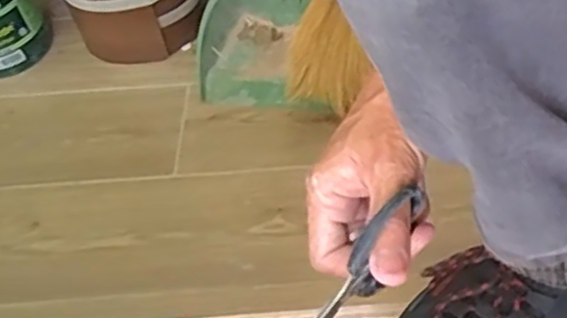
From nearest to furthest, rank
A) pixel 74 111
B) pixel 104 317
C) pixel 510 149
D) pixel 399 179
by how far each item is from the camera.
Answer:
pixel 510 149 → pixel 399 179 → pixel 104 317 → pixel 74 111

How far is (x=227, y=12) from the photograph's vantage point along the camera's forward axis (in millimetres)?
1334

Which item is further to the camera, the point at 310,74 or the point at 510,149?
the point at 310,74

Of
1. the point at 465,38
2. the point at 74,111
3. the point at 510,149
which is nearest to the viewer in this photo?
the point at 465,38

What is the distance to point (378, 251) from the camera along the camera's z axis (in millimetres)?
338

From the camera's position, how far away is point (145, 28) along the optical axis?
1281mm

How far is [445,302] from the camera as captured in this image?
17.61 inches

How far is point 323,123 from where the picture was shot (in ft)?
3.926

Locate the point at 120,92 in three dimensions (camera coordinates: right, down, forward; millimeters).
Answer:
(-299, -126, 1324)

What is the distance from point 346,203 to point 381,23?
0.180m

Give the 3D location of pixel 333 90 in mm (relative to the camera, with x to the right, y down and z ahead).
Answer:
(82, -112, 1101)

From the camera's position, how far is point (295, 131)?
3.933ft

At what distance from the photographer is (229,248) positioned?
1.085 meters

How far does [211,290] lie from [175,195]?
0.183 meters

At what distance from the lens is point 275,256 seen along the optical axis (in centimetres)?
106.4

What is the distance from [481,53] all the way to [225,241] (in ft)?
2.985

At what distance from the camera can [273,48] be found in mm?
1336

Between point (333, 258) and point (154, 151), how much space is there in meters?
0.862

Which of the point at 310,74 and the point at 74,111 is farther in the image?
the point at 74,111

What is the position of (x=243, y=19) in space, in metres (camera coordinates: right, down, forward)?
(-0.076, -0.278, 1.368)

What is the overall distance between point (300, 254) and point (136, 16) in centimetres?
52.4

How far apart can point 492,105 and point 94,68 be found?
1223 mm
